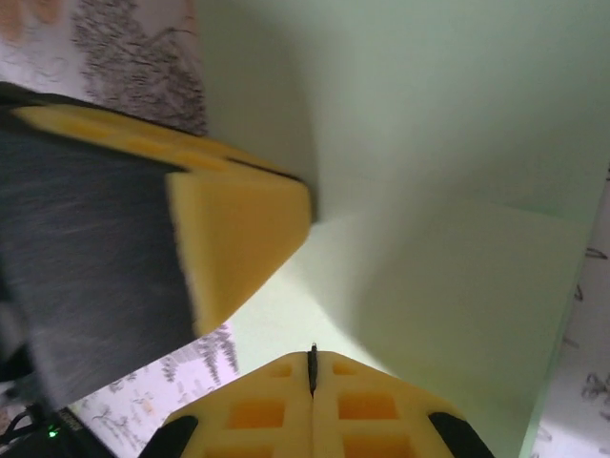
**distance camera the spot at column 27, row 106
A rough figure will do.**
~77 mm

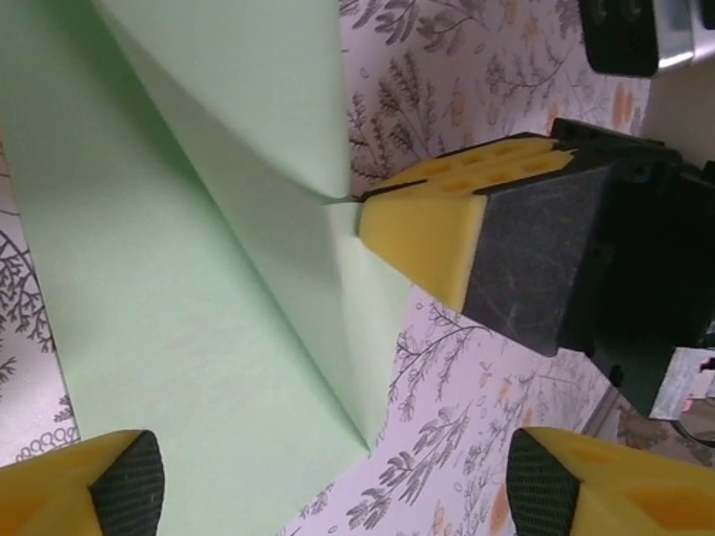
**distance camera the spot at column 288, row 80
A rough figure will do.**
~147 mm

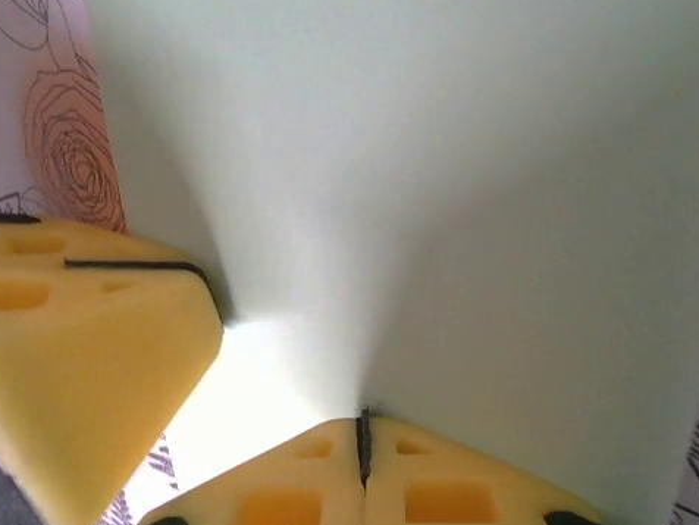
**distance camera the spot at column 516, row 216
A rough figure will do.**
~66 mm

